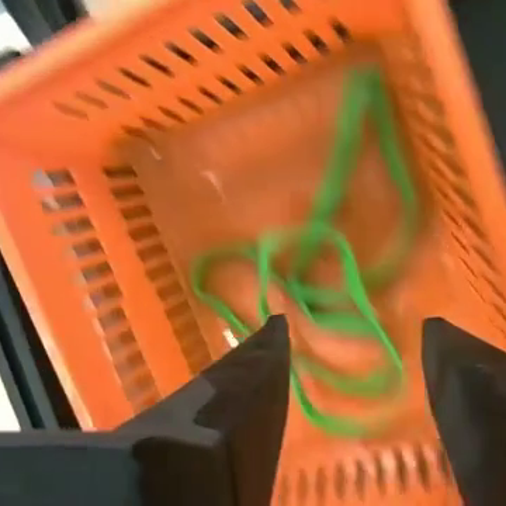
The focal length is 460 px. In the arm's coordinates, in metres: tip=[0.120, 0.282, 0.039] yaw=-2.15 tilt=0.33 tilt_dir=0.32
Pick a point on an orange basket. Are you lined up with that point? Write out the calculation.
Orange basket: at (169, 106)
Going straight down, the gripper lands at: (382, 294)
Error right in the image ≈ -0.064 m
Error up in the image ≈ 0.061 m
Image right, in the arm's axes = (cos(yaw), sin(yaw)) = (cos(-2.15), sin(-2.15)) = (-0.547, -0.837)
Image up, in the arm's axes = (-sin(yaw), cos(yaw)) = (0.837, -0.547)
Move = error right * image right + error up * image up = -0.064 * (-0.547, -0.837) + 0.061 * (0.837, -0.547) = (0.086, 0.020) m
Goal = tip + move = (0.120, 0.282) + (0.086, 0.020) = (0.206, 0.302) m
Length of the move = sqrt(0.086^2 + 0.020^2) = 0.088 m
Lined up (within 0.02 m)? 0.088 >= 0.02, so no
